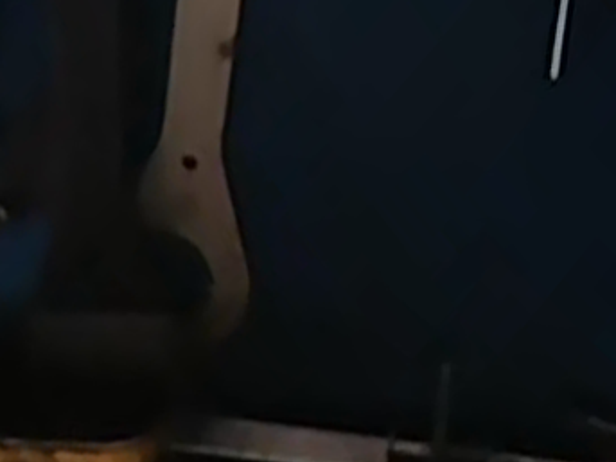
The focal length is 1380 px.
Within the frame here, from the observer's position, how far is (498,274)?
0.582 m

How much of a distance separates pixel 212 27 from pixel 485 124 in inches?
4.58

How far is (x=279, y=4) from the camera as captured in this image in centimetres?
54.6

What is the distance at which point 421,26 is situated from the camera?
1.749ft

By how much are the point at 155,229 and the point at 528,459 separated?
0.189m

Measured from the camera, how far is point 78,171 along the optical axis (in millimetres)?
570

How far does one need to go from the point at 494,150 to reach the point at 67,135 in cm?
17.4

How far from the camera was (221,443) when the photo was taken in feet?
2.014

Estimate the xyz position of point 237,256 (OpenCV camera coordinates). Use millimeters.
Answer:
(-30, 11, 596)

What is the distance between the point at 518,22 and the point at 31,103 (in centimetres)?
19.8

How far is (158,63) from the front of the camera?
1.838 feet

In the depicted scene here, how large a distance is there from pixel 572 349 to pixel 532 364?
18 mm

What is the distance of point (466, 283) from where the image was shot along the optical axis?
0.584m

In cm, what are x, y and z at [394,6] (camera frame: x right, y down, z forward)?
(3.3, -8.7, 53.2)

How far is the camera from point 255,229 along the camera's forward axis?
59.1 cm

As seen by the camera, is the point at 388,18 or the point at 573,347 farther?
the point at 573,347

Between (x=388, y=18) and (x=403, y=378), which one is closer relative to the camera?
(x=388, y=18)

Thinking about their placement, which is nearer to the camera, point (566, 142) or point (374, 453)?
point (566, 142)

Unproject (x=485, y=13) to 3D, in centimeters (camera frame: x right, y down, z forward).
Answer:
(6.8, -8.3, 52.8)

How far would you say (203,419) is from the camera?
0.614 m

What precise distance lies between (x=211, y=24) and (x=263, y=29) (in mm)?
21
